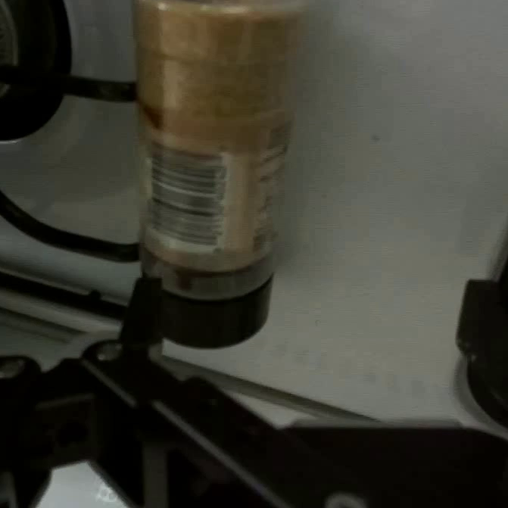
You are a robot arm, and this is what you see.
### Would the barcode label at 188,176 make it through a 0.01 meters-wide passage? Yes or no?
no

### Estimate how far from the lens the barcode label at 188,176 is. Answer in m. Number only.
0.157

